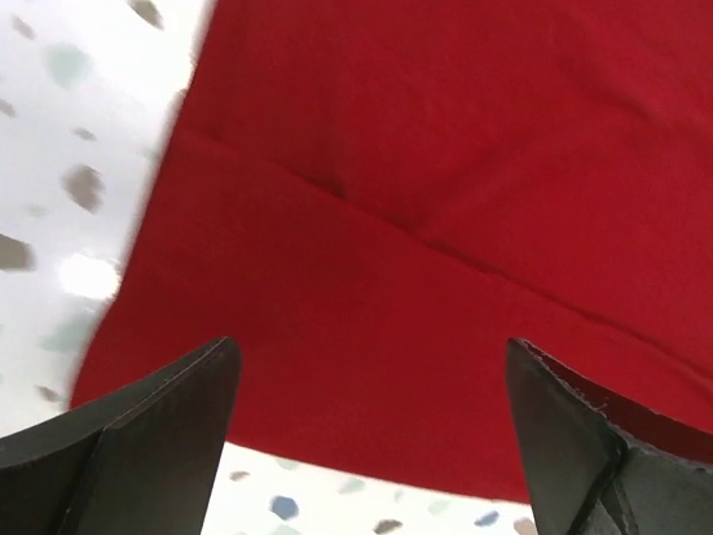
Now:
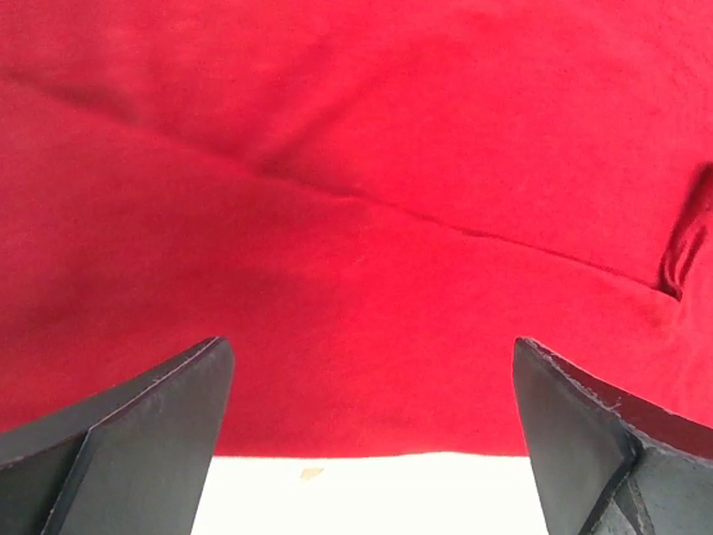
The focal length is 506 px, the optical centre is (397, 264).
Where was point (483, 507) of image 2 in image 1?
out of view
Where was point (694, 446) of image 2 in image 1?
on the gripper
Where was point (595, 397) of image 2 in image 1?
on the gripper
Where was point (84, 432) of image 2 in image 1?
on the gripper
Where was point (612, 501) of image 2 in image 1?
on the gripper
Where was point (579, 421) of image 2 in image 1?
on the gripper
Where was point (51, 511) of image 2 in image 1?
on the gripper
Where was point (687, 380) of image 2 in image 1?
out of view
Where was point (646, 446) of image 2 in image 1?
on the gripper
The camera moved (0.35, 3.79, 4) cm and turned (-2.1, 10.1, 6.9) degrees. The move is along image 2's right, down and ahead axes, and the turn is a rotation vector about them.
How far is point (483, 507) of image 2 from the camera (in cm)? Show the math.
Same point in image 1: out of view, so can't triangulate
Depth by eye ≈ 30.0 cm
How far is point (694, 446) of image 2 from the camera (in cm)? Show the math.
Same point in image 1: it moves with the camera, so can't triangulate
Depth by eye ≈ 7.1 cm
